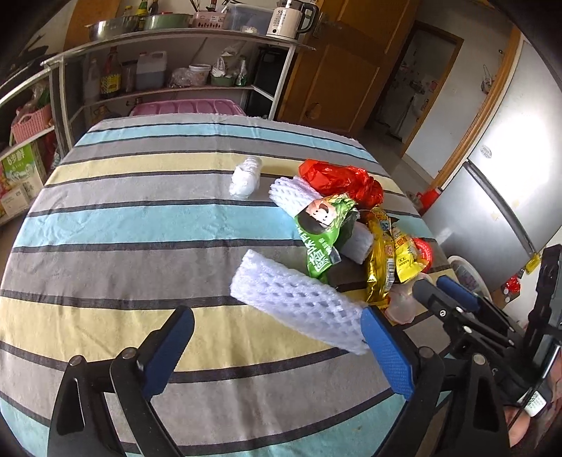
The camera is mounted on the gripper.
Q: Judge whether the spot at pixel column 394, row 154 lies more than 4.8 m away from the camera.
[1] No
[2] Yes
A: [1] No
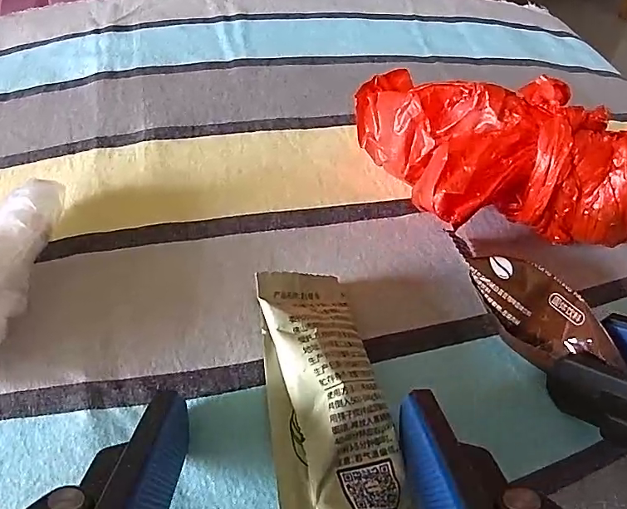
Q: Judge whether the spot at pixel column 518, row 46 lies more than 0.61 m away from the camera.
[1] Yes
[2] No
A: [2] No
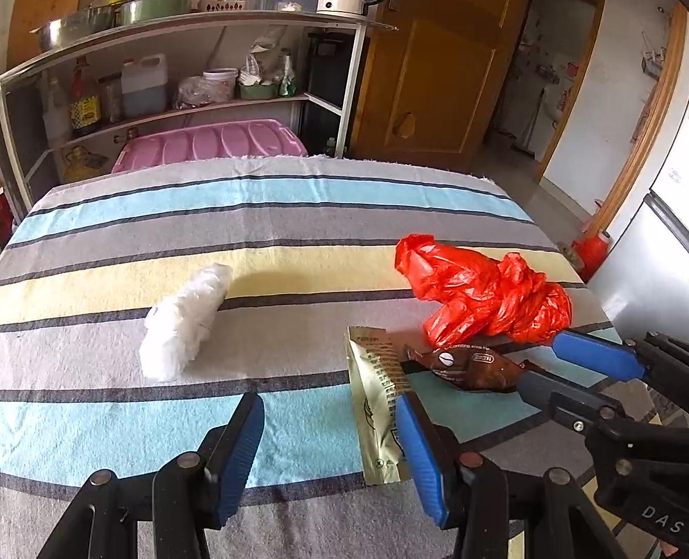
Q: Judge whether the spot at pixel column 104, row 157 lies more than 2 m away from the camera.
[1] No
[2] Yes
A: [1] No
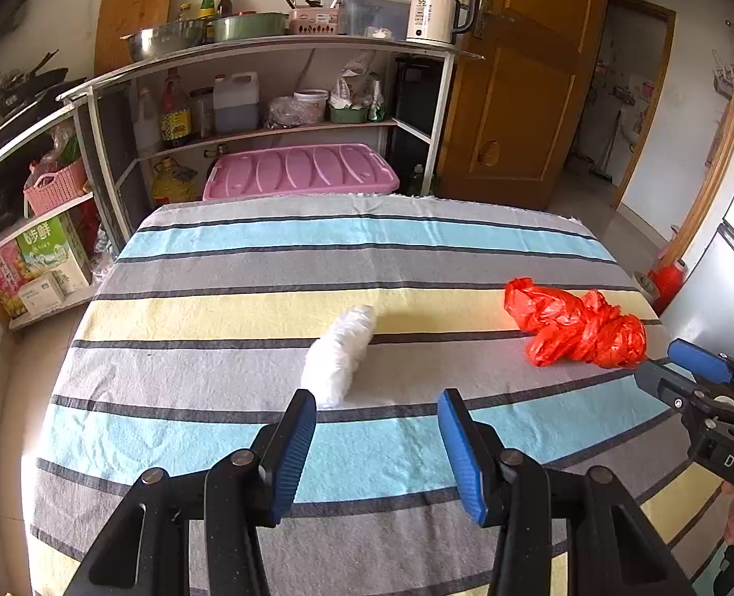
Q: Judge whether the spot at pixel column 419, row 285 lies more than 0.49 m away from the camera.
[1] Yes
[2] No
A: [2] No
